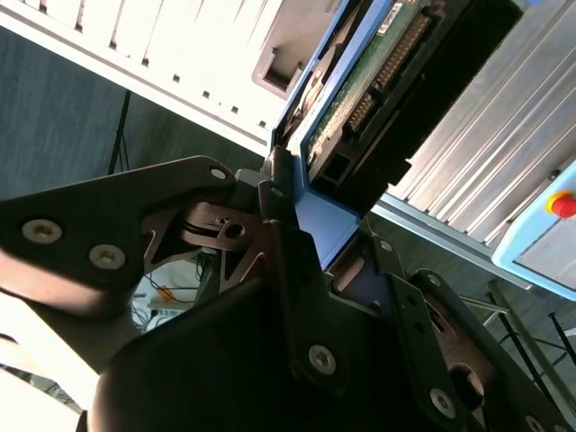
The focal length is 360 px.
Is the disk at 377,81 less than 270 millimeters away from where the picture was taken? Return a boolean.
true
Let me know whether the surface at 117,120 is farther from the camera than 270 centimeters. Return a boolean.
false
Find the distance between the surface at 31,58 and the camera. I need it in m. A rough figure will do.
about 1.15 meters
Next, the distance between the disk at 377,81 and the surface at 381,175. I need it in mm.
about 30 millimeters
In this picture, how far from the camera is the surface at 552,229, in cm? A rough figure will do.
about 51 centimeters
